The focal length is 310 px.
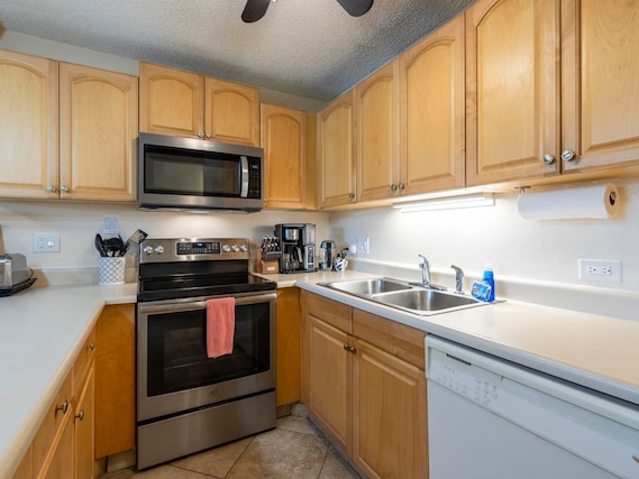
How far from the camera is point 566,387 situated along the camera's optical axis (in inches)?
30.4

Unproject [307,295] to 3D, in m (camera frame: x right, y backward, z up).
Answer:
(-0.08, -1.98, -0.36)

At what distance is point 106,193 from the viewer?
1769 mm

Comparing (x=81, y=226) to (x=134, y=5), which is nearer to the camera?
(x=134, y=5)

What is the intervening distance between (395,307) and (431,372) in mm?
283

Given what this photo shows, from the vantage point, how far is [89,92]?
1.72 metres

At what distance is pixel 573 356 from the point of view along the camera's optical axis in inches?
32.3

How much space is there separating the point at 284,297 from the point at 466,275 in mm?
1069

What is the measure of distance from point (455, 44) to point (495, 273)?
3.49ft

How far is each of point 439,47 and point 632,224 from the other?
1041 mm

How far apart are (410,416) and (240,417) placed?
1.07 metres

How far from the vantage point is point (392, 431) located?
51.7 inches

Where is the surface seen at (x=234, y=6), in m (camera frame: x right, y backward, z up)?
(-0.44, -1.58, 1.20)

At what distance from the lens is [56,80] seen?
64.7 inches

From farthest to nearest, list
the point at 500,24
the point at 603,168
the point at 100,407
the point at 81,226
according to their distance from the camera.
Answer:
the point at 81,226 → the point at 100,407 → the point at 500,24 → the point at 603,168

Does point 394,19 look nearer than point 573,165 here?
No

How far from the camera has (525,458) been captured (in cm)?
85

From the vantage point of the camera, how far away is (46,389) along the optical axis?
627mm

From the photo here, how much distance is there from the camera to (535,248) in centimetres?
143

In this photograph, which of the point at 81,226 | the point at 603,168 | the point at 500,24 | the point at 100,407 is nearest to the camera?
the point at 603,168

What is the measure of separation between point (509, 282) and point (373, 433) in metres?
0.92

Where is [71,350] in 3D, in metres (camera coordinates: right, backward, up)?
(-0.69, -0.84, -0.31)

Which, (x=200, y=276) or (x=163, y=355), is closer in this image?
(x=163, y=355)
